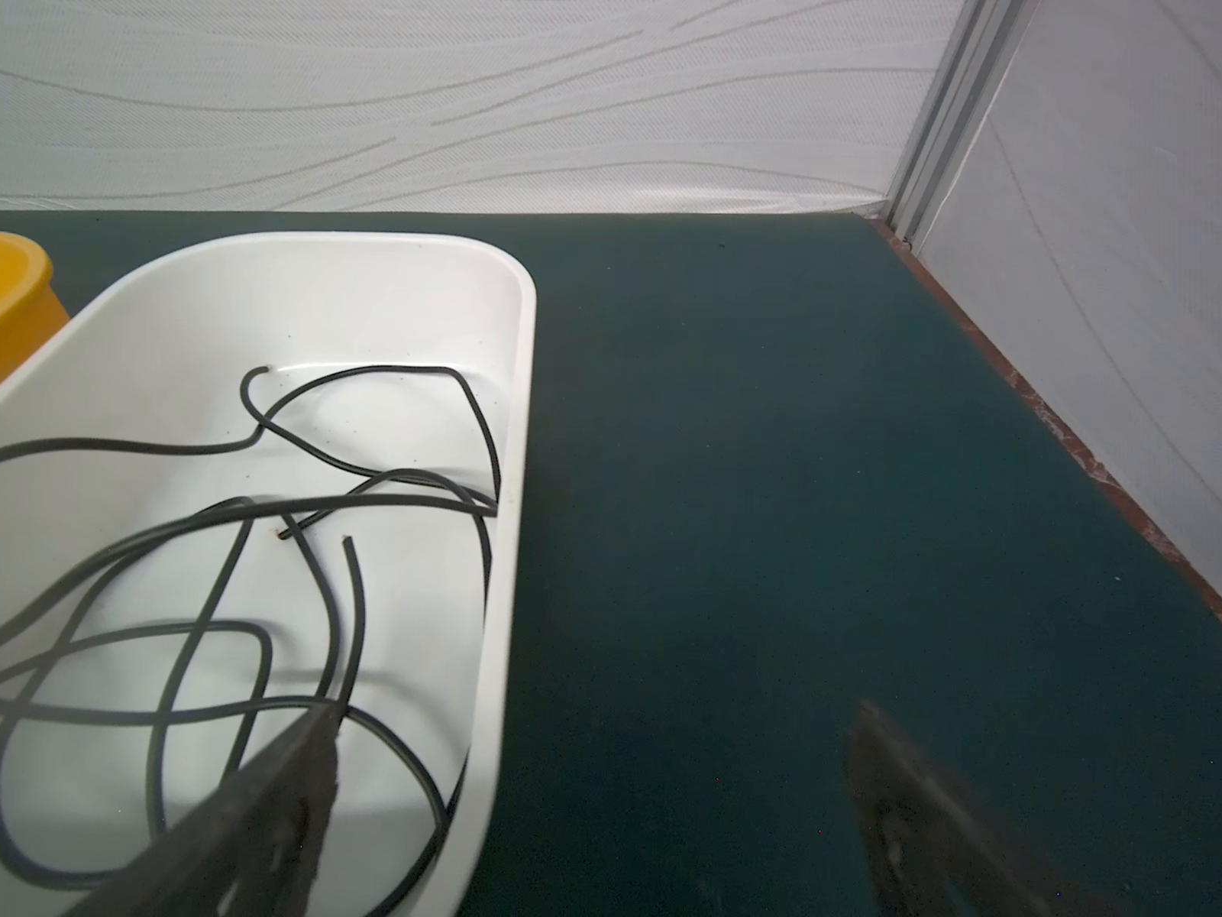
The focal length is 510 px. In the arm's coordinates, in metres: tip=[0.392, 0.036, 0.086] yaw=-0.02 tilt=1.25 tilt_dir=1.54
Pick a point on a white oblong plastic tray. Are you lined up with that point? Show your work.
White oblong plastic tray: pixel (341, 241)
Where the gripper would land if lowered vertically: (578, 822)
Gap right in the picture: about -0.108 m
Gap up in the picture: about 0.189 m
Picture right, in the arm's axes = (cos(yaw), sin(yaw)) = (cos(-0.02), sin(-0.02)) = (1.000, -0.020)
Picture up, in the arm's axes = (-sin(yaw), cos(yaw)) = (0.020, 1.000)
Move = gap right * picture right + gap up * picture up = -0.108 * (1.000, -0.020) + 0.189 * (0.020, 1.000) = (-0.104, 0.191) m
Target = tip + move = (0.392, 0.036) + (-0.104, 0.191) = (0.288, 0.227) m
Distance to move = sqrt((-0.104)^2 + 0.191^2) = 0.217 m
Lined up (within 0.02 m)? 0.217 >= 0.02, so no
